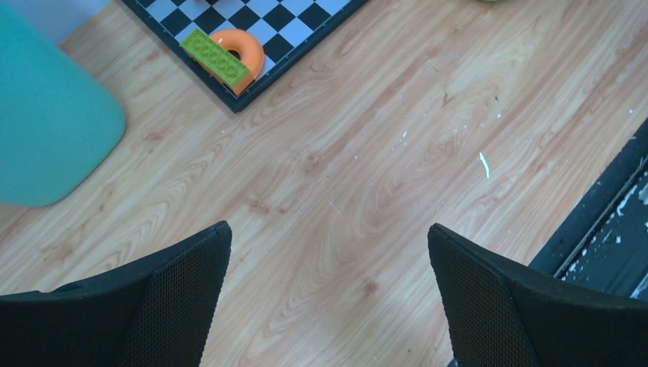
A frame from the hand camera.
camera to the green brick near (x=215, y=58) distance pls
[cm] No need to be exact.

42 centimeters

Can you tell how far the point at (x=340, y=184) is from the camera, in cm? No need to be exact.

42 centimeters

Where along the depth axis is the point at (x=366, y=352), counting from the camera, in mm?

367 millimeters

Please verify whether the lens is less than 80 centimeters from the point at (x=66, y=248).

yep

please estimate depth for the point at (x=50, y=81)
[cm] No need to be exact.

34 centimeters

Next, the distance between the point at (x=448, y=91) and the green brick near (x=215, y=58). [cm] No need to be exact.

31 centimeters

